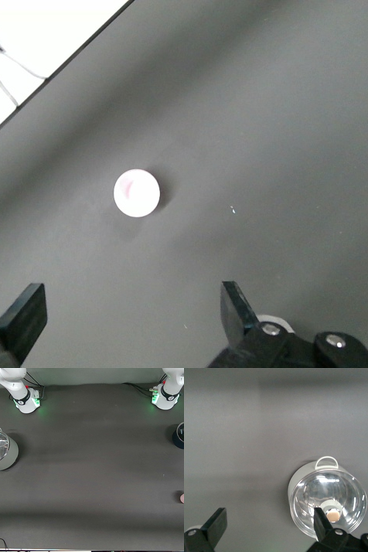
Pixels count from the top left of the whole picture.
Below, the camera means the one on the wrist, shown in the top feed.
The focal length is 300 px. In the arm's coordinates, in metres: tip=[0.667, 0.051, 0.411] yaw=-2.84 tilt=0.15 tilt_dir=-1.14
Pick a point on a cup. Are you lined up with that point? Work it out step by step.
Cup: pixel (136, 192)
Spot straight below the gripper: (152, 234)
Gap right in the picture: about -0.027 m
Gap up in the picture: about 0.079 m
Picture right, in the arm's axes = (cos(yaw), sin(yaw)) = (cos(-2.84), sin(-2.84)) = (-0.955, -0.297)
Picture up, in the arm's axes = (-sin(yaw), cos(yaw)) = (0.297, -0.955)
Move = gap right * picture right + gap up * picture up = -0.027 * (-0.955, -0.297) + 0.079 * (0.297, -0.955) = (0.049, -0.067) m
New position = tip + move = (0.667, 0.051) + (0.049, -0.067) = (0.716, -0.016) m
Length of the move = sqrt(0.049^2 + (-0.067)^2) = 0.083 m
Lined up (within 0.02 m)? 0.083 >= 0.02, so no
